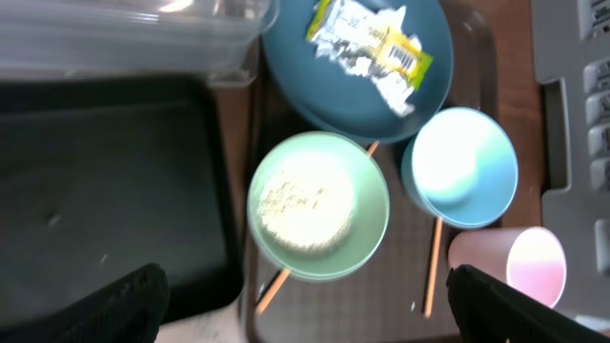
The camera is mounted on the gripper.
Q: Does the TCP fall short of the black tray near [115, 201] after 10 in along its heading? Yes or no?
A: No
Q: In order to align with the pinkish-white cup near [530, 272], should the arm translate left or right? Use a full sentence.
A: The pinkish-white cup near [530, 272] lies to the gripper's right.
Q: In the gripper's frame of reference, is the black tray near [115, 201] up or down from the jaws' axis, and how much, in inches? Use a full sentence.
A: The up/down move of the end effector in its own frame that lines it up with the black tray near [115, 201] is 2.4 in down.
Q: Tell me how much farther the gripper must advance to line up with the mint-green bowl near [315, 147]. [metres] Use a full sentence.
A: Looking down the gripper's axis, the fingertips are behind the mint-green bowl near [315, 147] by 0.187 m.
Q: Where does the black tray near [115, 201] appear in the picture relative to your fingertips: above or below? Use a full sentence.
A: In the picture, the black tray near [115, 201] is above the fingertips.
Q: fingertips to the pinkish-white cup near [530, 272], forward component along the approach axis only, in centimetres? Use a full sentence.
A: For the fingertips to be even with the pinkish-white cup near [530, 272], the arm must advance 16.0 cm.
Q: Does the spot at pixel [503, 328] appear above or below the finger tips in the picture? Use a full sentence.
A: The spot at pixel [503, 328] appears below the finger tips in the picture.
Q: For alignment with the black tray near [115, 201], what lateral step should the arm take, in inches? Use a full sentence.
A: Taken left-right from the claw, the black tray near [115, 201] is located 6.1 in left.
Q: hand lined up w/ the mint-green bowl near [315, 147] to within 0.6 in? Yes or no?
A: No
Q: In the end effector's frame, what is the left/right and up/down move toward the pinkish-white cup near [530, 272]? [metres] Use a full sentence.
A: To center the pinkish-white cup near [530, 272] on the tool axis, the gripper moves 0.223 m right and 0.152 m down.
